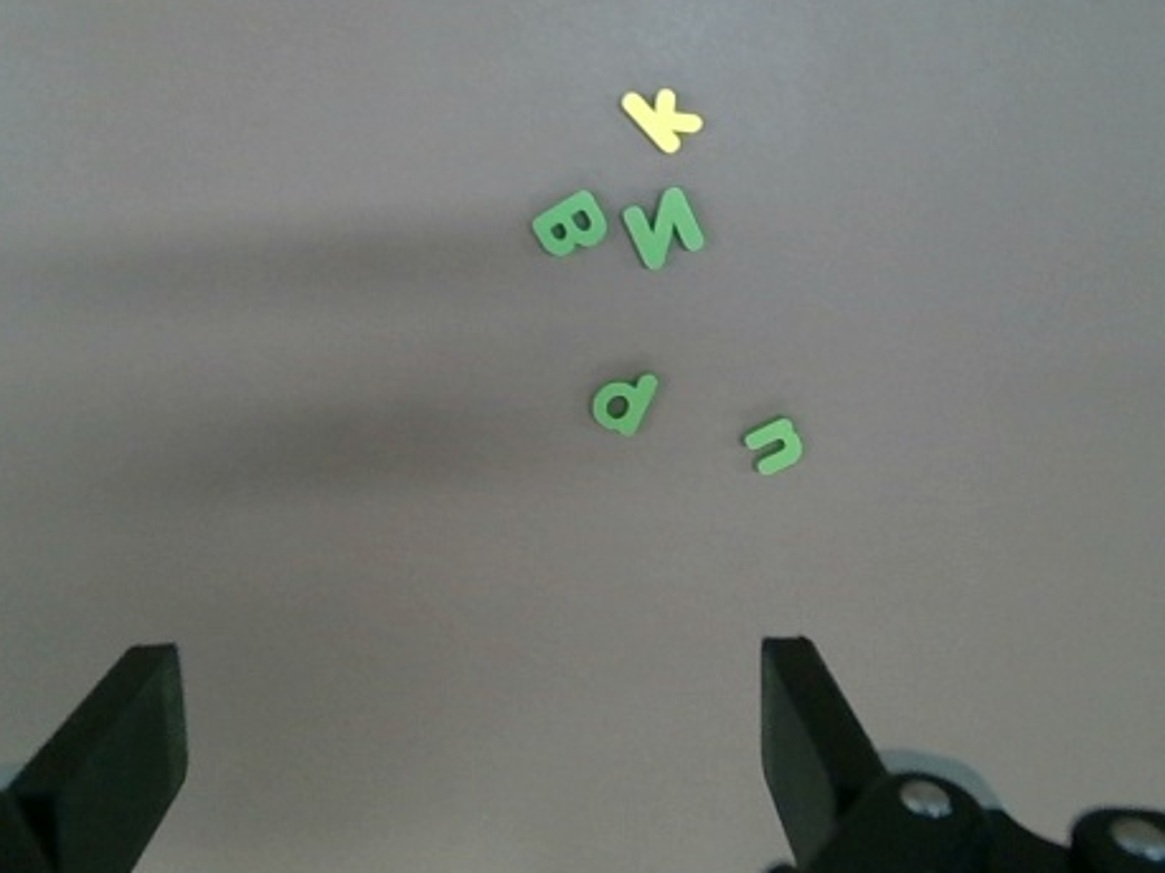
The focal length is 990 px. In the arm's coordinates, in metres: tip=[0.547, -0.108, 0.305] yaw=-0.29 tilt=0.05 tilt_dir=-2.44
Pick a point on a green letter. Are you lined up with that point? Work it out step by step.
Green letter: pixel (676, 222)
Spot straight below the gripper: (528, 316)
Gap right in the picture ≈ 0.069 m
Gap up in the picture ≈ 0.045 m
Picture right, in the arm's axes = (cos(yaw), sin(yaw)) = (cos(-0.29), sin(-0.29)) = (0.958, -0.286)
Picture up, in the arm's axes = (-sin(yaw), cos(yaw)) = (0.286, 0.958)
Move = gap right · picture right + gap up · picture up = 0.069 · (0.958, -0.286) + 0.045 · (0.286, 0.958) = (0.079, 0.023) m
Target = tip + move = (0.547, -0.108) + (0.079, 0.023) = (0.626, -0.085) m
Distance to move = √(0.079² + 0.023²) = 0.082 m
Lined up (within 0.02 m)? 0.082 ≥ 0.02, so no
